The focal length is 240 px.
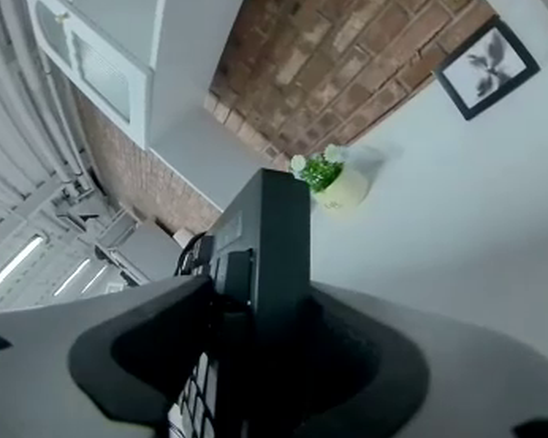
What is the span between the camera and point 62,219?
10.456 feet

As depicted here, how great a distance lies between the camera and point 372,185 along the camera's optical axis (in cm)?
53.8

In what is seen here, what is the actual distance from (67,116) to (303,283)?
2.556 m

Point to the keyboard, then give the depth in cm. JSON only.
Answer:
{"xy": [271, 237], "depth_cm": 9.8}

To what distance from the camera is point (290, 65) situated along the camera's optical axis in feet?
1.783

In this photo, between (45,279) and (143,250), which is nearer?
(143,250)

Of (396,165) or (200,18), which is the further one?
(396,165)

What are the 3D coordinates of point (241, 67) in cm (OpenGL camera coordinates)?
(-9.3, 44.8, -61.2)

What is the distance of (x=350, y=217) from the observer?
1.775 ft

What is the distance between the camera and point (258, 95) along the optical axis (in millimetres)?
670

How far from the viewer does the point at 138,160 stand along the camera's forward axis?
1626mm

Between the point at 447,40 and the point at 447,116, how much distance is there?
0.158 meters

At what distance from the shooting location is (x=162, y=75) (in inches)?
15.51

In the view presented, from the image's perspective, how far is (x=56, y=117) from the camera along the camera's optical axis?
1.471 meters

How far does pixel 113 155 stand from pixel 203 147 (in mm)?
1823

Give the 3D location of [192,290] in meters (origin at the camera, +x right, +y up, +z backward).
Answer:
(-0.034, -0.031, -0.099)

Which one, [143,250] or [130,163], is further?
[143,250]

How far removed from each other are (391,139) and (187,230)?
6.759ft
